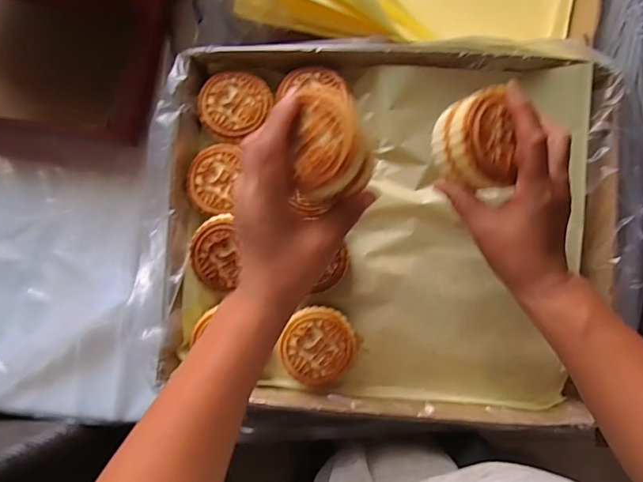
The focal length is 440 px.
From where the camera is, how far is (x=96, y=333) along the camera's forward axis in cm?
59.9

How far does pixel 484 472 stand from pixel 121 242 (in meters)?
0.512

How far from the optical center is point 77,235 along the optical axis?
24.22 inches

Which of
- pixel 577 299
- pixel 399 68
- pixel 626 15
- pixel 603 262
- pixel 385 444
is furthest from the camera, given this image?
pixel 626 15

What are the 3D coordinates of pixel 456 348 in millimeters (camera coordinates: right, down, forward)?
(142, 112, 451)

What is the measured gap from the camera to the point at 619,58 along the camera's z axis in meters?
0.570

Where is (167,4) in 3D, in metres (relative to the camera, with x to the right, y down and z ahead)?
(-0.199, -0.309, 0.594)

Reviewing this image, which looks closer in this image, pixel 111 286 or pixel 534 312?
pixel 534 312

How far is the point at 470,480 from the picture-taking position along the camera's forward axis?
0.904ft

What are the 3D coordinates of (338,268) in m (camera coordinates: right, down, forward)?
(0.019, 0.028, 0.453)

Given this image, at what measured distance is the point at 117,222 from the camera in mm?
610

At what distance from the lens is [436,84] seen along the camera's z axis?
0.454 meters

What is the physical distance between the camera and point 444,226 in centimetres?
45.3

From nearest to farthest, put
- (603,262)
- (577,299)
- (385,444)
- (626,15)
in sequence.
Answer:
1. (577,299)
2. (603,262)
3. (385,444)
4. (626,15)

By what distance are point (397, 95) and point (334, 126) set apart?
0.184 meters

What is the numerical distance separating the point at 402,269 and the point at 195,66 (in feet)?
0.998

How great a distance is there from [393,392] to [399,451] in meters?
0.075

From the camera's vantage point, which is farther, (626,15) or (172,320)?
(626,15)

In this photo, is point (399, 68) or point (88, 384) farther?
point (88, 384)

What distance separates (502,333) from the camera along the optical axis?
436 millimetres

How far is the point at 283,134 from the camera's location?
12.26 inches

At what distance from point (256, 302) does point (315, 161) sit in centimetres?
11.1

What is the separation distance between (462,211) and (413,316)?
5.75 inches
